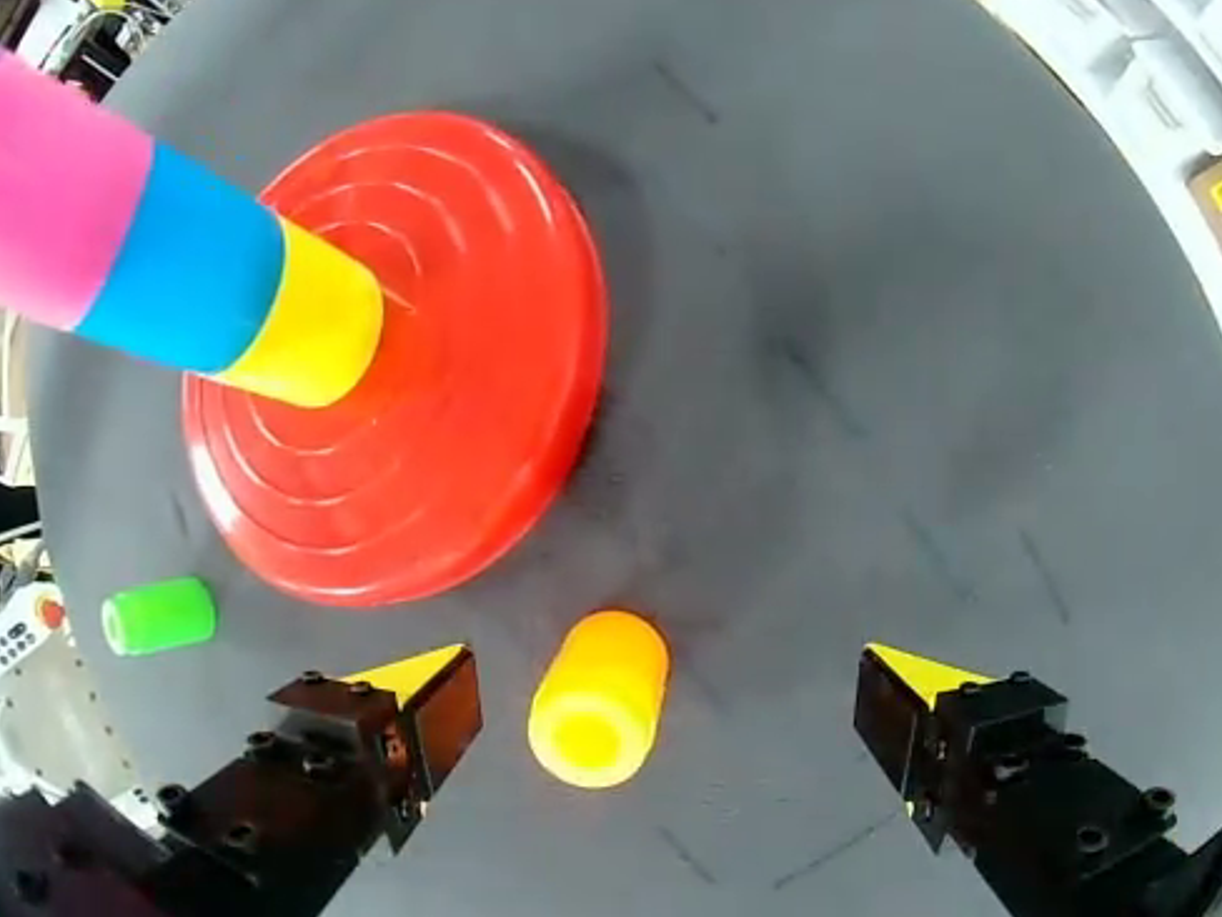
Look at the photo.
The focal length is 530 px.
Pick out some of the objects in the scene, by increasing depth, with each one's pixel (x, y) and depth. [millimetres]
- yellow cup: [597, 707]; 99 mm
- yellow cup: [319, 336]; 109 mm
- red round plate: [474, 407]; 131 mm

